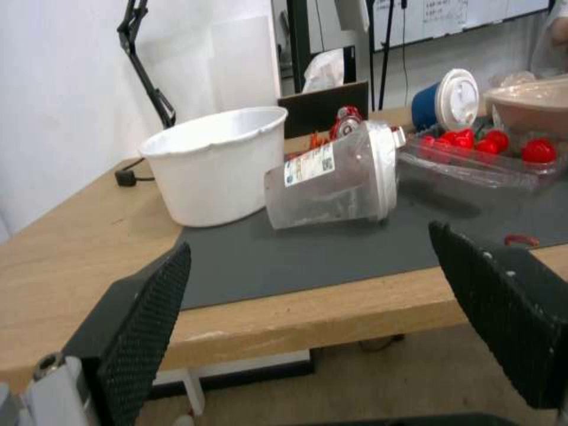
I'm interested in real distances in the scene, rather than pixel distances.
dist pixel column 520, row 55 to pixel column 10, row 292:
369.1 cm
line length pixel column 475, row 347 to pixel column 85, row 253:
126.3 cm
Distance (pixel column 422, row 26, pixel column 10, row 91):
266.7 cm
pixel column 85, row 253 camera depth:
40.1 cm
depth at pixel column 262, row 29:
70.2 cm
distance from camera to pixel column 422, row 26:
239.2 cm
